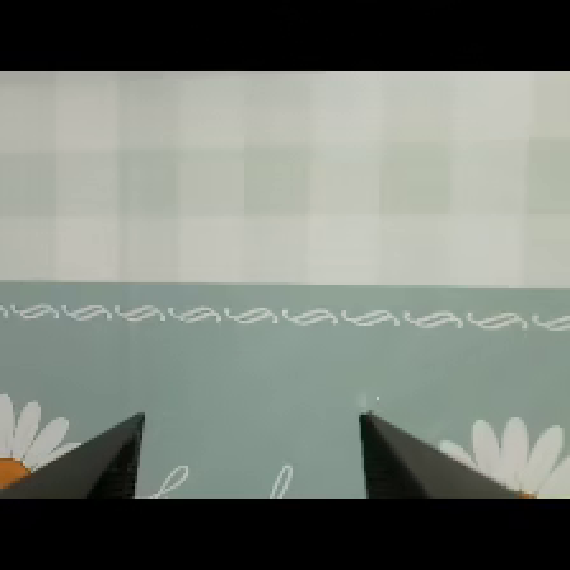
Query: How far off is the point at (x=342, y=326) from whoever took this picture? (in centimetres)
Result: The point at (x=342, y=326) sits about 34.9 centimetres away.
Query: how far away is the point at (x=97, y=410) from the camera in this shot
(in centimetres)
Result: Approximately 37.6 centimetres.
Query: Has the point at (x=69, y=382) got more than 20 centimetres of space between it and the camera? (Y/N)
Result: Y
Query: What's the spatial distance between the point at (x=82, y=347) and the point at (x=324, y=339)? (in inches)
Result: Around 6.1 inches, point to point.
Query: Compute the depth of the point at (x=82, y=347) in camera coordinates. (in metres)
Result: 0.375 metres.
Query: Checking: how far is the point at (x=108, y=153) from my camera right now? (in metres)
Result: That's 0.363 metres.
